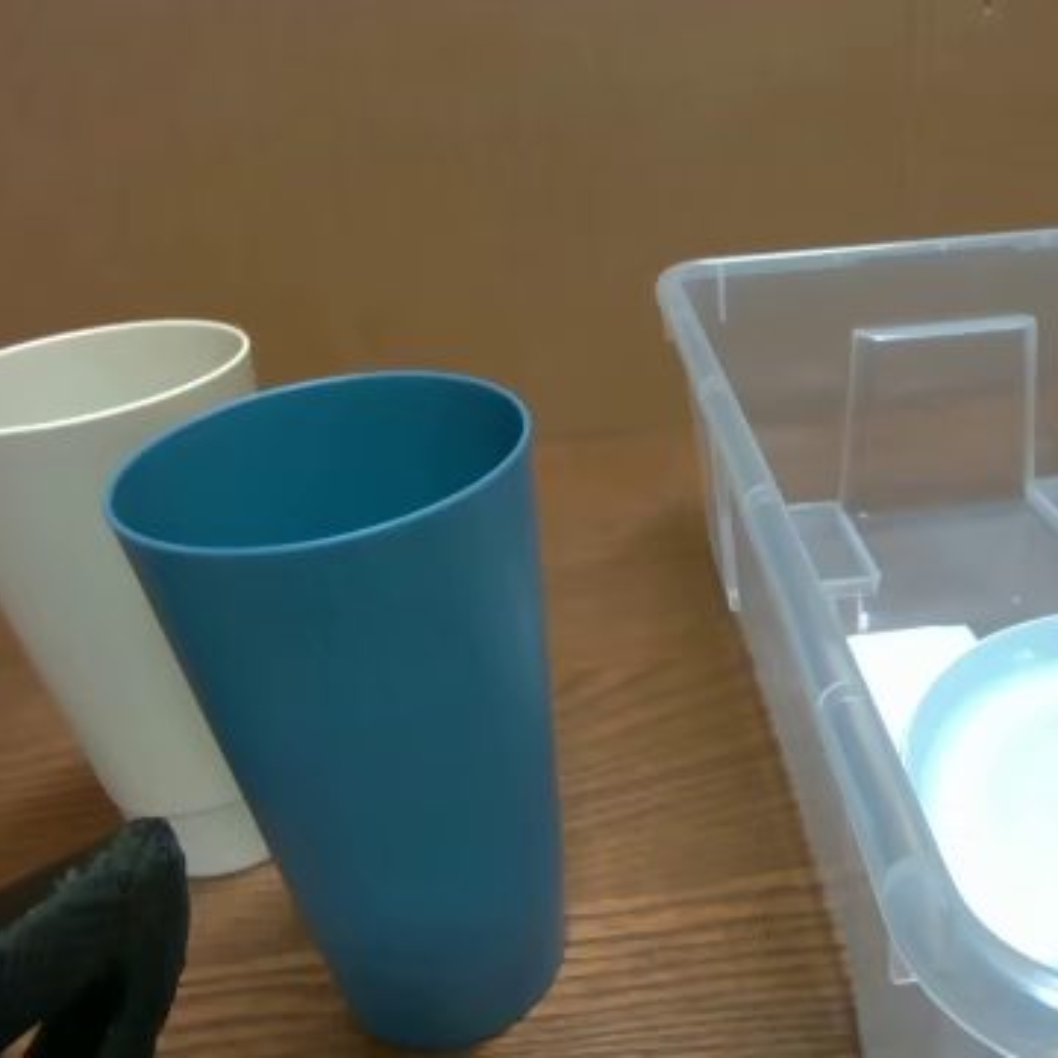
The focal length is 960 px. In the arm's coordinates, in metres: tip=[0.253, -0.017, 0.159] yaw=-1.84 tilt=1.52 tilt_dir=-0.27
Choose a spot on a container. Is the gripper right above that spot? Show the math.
Container: pixel (1041, 424)
Going straight down, the gripper lands: below the image
Offset right in the image ≈ 0.187 m
Offset up in the image ≈ 0.386 m
Image right, in the arm's axes = (cos(yaw), sin(yaw)) = (cos(-1.84), sin(-1.84)) = (-0.266, -0.964)
Image up, in the arm's axes = (-sin(yaw), cos(yaw)) = (0.964, -0.266)
Move = offset right × image right + offset up × image up = 0.187 × (-0.266, -0.964) + 0.386 × (0.964, -0.266) = (0.322, -0.283) m
Goal = tip + move = (0.253, -0.017) + (0.322, -0.283) = (0.575, -0.300) m
Distance to move = √(0.322² + (-0.283)²) = 0.429 m
Lined up (within 0.02 m)? 0.429 ≥ 0.02, so no
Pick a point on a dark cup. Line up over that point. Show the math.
Dark cup: pixel (360, 674)
Going straight down, the gripper lands: below the image
Offset right in the image ≈ -0.060 m
Offset up in the image ≈ 0.082 m
Image right, in the arm's axes = (cos(yaw), sin(yaw)) = (cos(-1.84), sin(-1.84)) = (-0.266, -0.964)
Image up, in the arm's axes = (-sin(yaw), cos(yaw)) = (0.964, -0.266)
Move = offset right × image right + offset up × image up = -0.060 × (-0.266, -0.964) + 0.082 × (0.964, -0.266) = (0.095, 0.036) m
Goal = tip + move = (0.253, -0.017) + (0.095, 0.036) = (0.348, 0.019) m
Distance to move = √(0.095² + 0.036²) = 0.102 m
Lined up to begin with (within 0.02 m)? 0.102 ≥ 0.02, so no
